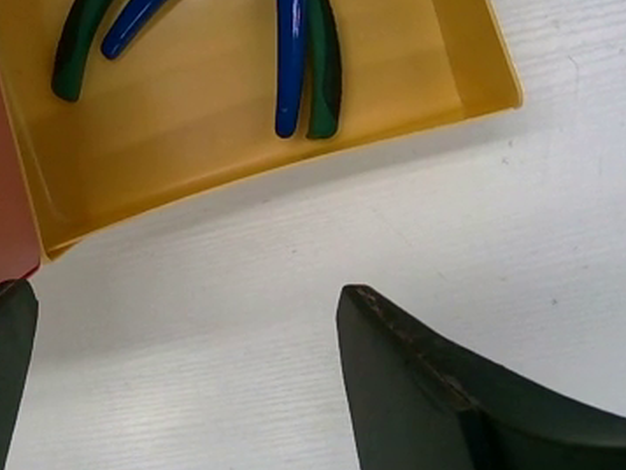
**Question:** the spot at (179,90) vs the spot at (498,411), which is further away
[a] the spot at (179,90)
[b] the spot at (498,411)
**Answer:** [a]

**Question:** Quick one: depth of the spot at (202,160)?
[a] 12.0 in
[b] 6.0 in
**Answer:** [a]

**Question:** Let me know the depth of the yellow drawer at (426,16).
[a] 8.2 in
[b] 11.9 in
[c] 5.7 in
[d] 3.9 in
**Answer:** [b]

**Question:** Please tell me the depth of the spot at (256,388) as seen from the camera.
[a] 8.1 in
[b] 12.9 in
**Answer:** [b]

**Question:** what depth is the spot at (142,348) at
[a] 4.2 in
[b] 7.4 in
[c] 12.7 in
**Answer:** [c]

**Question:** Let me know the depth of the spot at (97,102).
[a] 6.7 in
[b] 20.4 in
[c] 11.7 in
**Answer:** [c]

